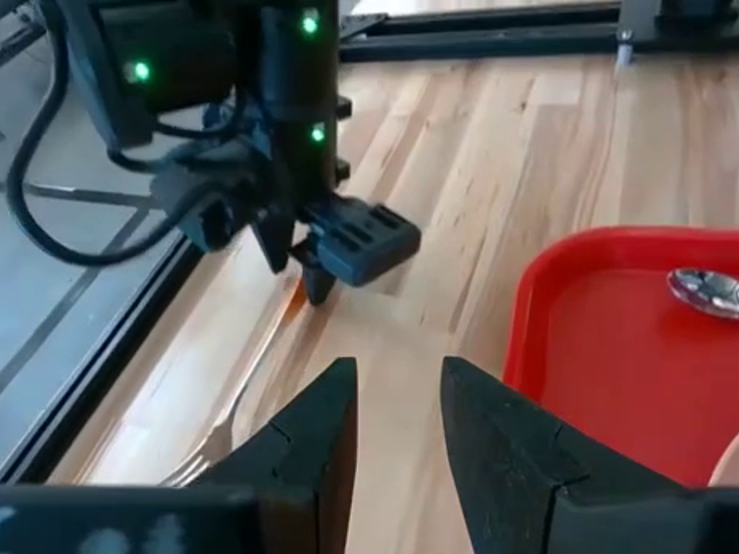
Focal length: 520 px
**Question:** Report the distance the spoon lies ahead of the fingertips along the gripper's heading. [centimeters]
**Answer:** Roughly 18.9 cm

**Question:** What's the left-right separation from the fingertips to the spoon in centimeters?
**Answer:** 19.5 cm to the right

